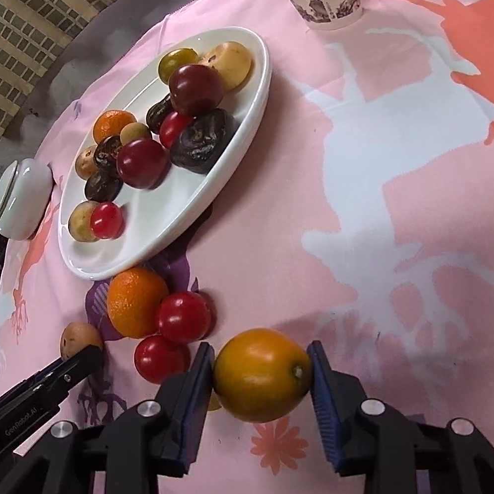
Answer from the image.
[request] please estimate depth for the small orange citrus fruit
Round it.
[reply] The small orange citrus fruit has a depth from the camera of 10 cm.
[request] How wide should I open the fingers to get around the small orange citrus fruit? Round it.
[reply] The small orange citrus fruit measures 4 cm across.
